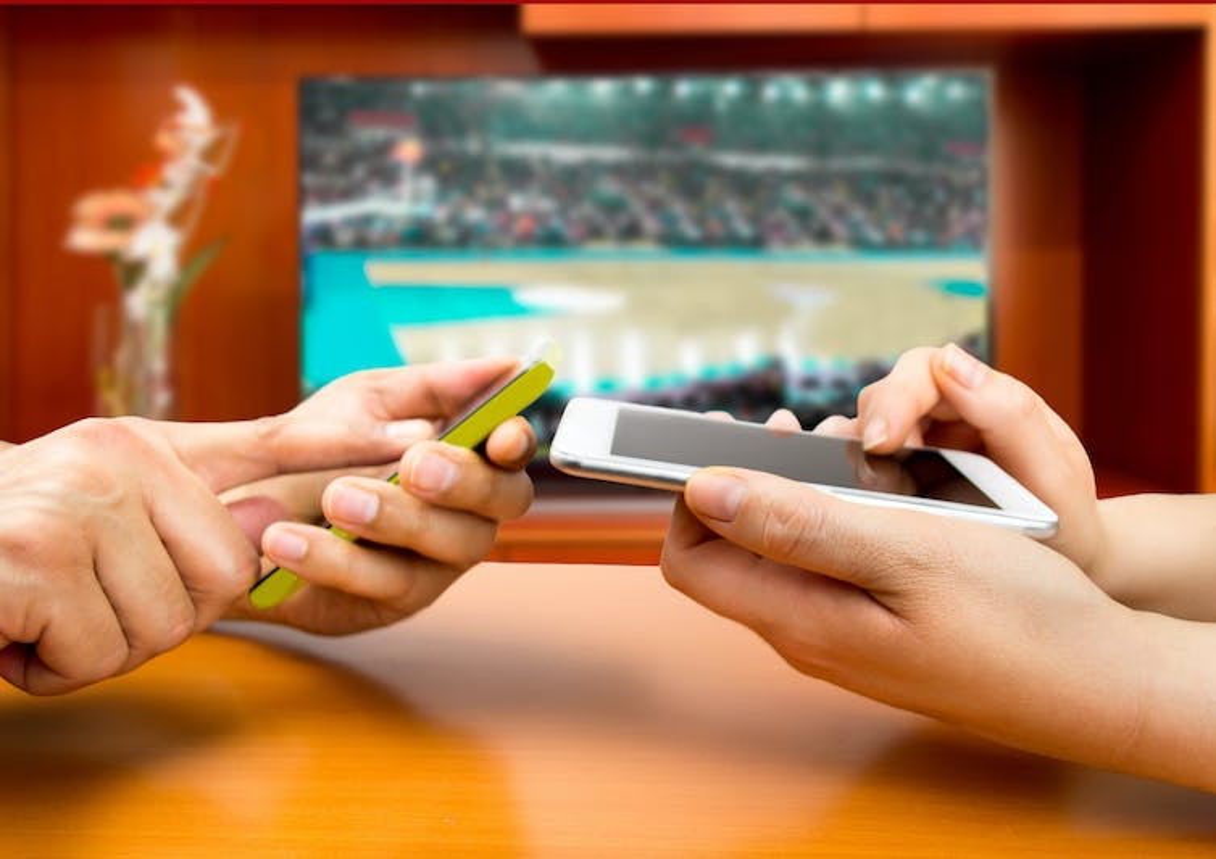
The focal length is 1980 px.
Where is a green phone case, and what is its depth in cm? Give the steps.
Pixel: (458, 437)
Edge pixels: (255, 605), (552, 363)
Apparent size = √((552 - 255)² + (605 - 363)²) = 383 px
Physical size ≈ 11.0 cm
Depth = focal length × physical size / apparent size = 1980 × 11.0 / 383 = 56.9 cm
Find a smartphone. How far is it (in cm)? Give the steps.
Pixel: (787, 456)
Edge pixels: (560, 427), (1053, 514)
Apparent size = √((1053 - 560)² + (514 - 427)²) = 501 px
Physical size ≈ 14.7 cm
Depth = focal length × physical size / apparent size = 1980 × 14.7 / 501 = 58.1 cm
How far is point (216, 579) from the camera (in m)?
0.560
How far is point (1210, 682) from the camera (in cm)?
52.1
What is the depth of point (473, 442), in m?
0.573
